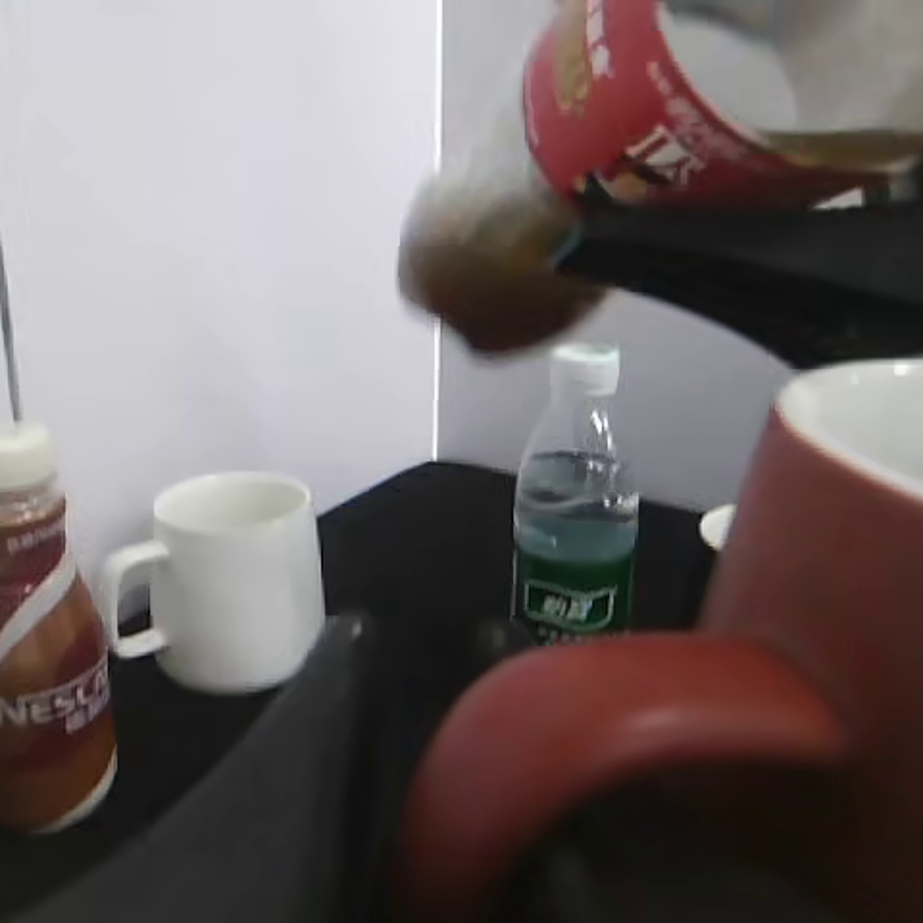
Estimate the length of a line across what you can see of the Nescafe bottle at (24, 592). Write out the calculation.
Real span ≈ 16.1 cm
Edge pixels: (9, 429), (48, 831)
Span in the image = √((48 - 9)² + (831 - 429)²) = 404 px
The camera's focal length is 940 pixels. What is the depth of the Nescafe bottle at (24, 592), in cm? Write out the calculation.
Distance = focal length × real span / span in the image = 940 × 16.1 / 404 = 37.5 cm
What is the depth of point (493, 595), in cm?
58.3
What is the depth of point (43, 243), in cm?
47.1
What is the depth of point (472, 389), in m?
0.811
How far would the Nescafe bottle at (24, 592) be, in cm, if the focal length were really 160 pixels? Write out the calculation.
Distance = focal length × real span / span in the image = 160 × 16.1 / 404 = 6.4 cm
